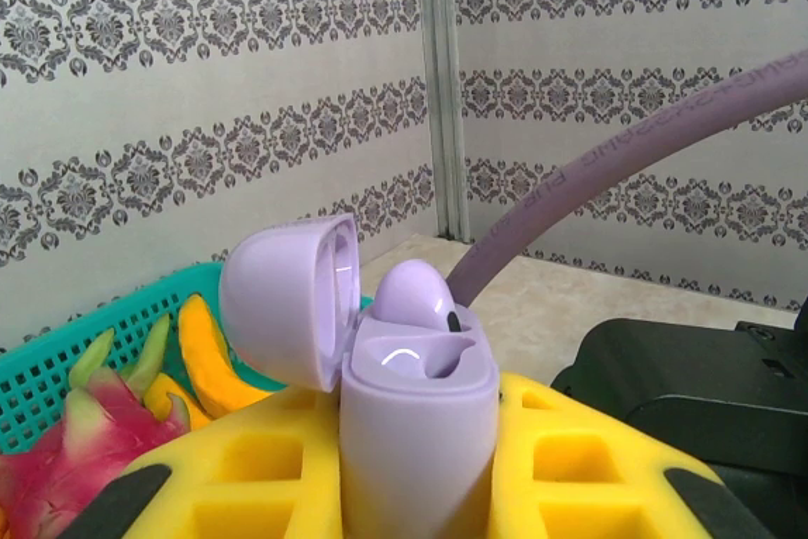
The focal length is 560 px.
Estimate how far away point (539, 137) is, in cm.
77.6
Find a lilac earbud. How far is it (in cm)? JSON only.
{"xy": [413, 292], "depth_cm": 8.8}
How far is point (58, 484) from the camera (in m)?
0.312
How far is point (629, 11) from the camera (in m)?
0.652
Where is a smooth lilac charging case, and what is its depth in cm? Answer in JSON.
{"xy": [418, 398], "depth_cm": 6.1}
